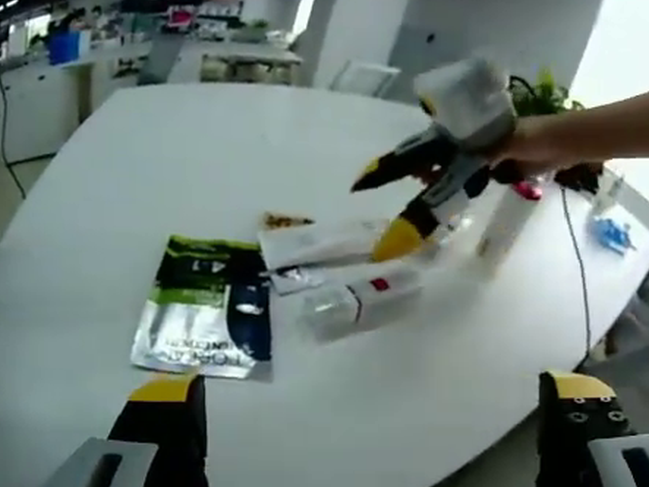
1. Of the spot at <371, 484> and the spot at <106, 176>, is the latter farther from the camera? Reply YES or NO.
YES
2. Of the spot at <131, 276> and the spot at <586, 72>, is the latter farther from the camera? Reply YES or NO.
YES
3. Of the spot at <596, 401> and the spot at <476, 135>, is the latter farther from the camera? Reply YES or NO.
YES
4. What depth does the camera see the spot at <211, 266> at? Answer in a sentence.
The range from the camera to the spot at <211, 266> is 29.2 cm.
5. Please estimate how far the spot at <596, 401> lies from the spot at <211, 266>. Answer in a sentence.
The Euclidean distance from the spot at <596, 401> to the spot at <211, 266> measures 30.5 cm.
